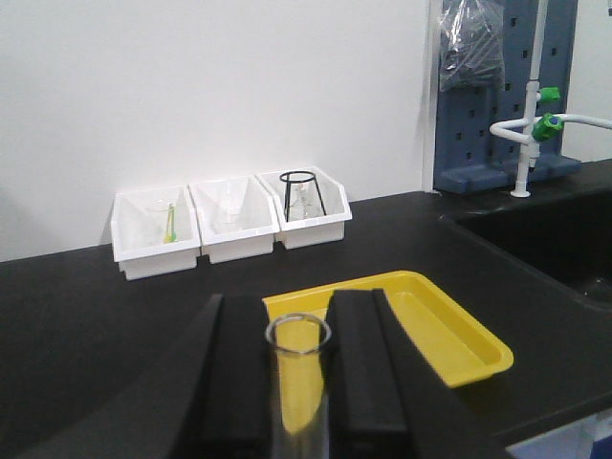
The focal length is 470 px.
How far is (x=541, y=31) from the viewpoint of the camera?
107.1cm

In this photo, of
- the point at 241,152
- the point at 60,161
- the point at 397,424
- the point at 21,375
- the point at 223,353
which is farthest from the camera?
the point at 241,152

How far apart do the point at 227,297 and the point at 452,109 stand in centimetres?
121.8

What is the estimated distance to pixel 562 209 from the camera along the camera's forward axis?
3.912 feet

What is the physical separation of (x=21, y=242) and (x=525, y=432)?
1.001m

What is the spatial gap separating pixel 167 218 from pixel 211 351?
37.50 inches

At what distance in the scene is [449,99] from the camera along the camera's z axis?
1212mm

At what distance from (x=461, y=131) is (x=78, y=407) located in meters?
1.070

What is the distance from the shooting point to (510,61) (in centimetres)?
123.0

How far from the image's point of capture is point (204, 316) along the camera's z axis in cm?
10.9

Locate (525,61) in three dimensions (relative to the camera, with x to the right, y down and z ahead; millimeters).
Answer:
(602, -389, 1243)

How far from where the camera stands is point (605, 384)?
0.581 meters

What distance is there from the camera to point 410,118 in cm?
122.9

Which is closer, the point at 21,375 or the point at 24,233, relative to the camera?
the point at 21,375

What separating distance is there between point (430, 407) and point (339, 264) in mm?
846

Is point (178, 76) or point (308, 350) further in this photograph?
point (178, 76)

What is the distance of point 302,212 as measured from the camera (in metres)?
1.068

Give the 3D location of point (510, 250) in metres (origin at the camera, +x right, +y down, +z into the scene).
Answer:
(0.531, 0.098, 1.173)

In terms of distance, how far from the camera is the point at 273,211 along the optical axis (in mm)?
966

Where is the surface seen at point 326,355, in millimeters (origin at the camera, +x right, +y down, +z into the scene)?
(7, 31, 100)

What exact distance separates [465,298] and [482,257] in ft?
0.531

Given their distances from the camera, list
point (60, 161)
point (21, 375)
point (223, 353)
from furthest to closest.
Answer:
point (60, 161) → point (21, 375) → point (223, 353)

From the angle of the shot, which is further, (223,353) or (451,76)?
(451,76)
